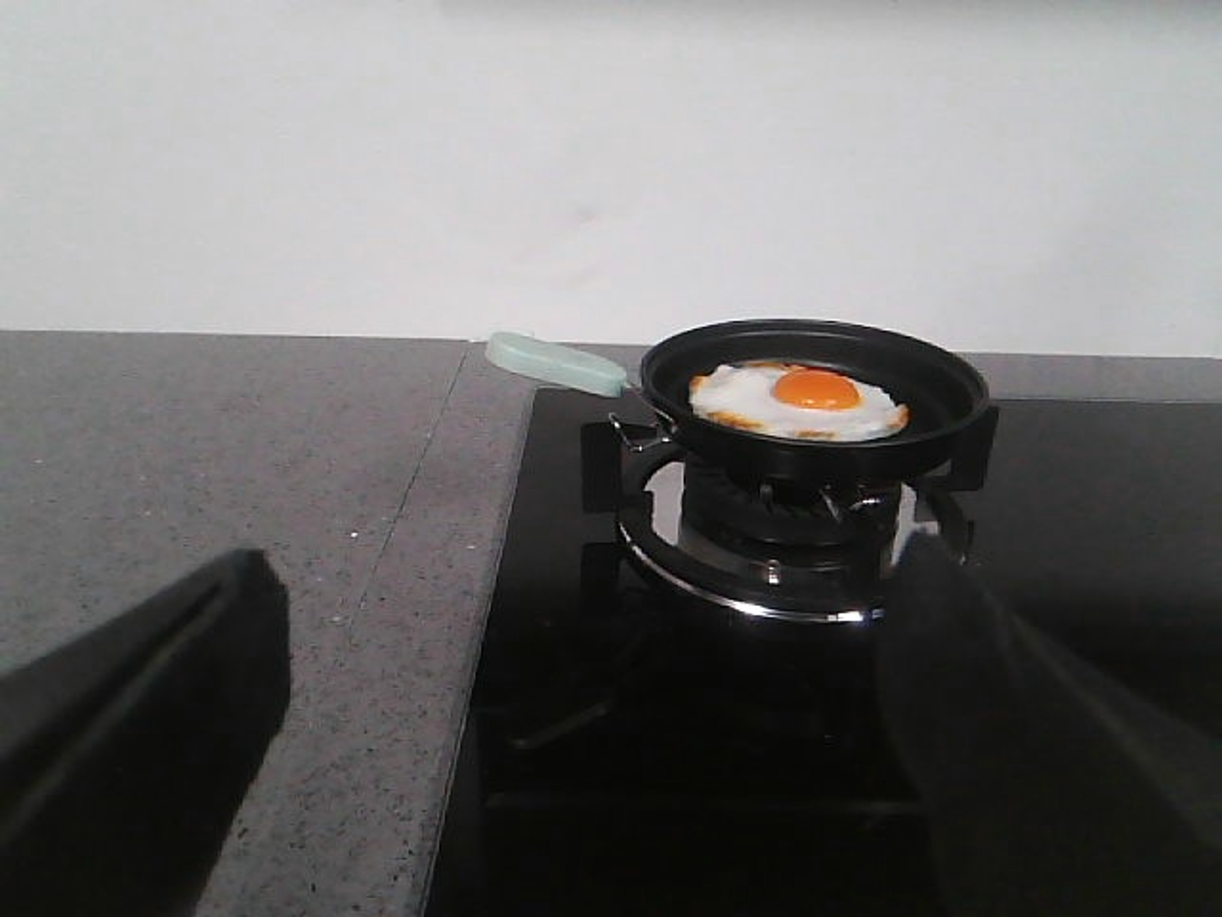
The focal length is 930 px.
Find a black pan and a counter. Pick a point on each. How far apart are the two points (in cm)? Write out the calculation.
Black pan: at (821, 459), depth ~ 38.8 cm
Counter: at (212, 461), depth ~ 55.5 cm
Gap in the image plane ~ 32.2 cm
Depth gap = 55.5 - 38.8 = 16.7 cm
Distance = sqrt(gap in the image plane**2 + depth gap**2) = sqrt(32.2**2 + 16.7**2) = 36.3 cm
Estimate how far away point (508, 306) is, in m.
0.732
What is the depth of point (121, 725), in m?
0.073
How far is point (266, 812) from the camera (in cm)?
32.6
